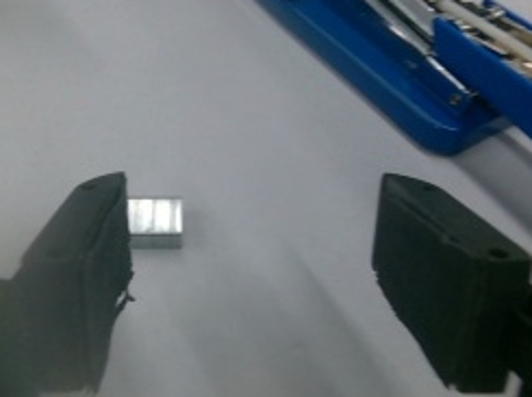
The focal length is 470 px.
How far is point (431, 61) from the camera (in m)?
0.155
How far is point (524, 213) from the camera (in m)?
0.143
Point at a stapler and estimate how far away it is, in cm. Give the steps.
Pixel: (465, 74)
Edges: (426, 146), (506, 9)
Span in pixels = √((506 - 426)² + (146 - 9)²) = 159 px
Real span ≈ 5.0 cm
Distance = focal length · real span / span in pixels = 470 · 5.0 / 159 = 14.8 cm
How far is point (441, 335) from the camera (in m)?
0.072
